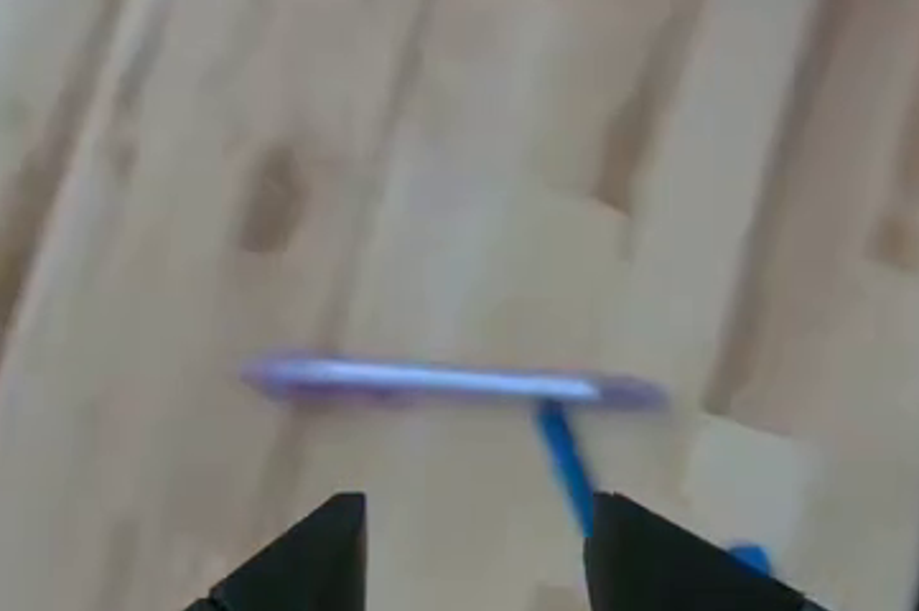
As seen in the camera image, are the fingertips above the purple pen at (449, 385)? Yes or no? no
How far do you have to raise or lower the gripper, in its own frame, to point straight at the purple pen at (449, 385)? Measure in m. 0.033 down
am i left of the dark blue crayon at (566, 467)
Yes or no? yes
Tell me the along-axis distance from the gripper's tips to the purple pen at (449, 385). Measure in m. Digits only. 0.153
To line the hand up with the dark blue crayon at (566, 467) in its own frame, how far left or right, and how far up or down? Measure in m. 0.039 right; 0.060 down
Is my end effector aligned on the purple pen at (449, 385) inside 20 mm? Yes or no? no
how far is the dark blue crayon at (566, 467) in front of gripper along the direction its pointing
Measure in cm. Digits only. 15.0
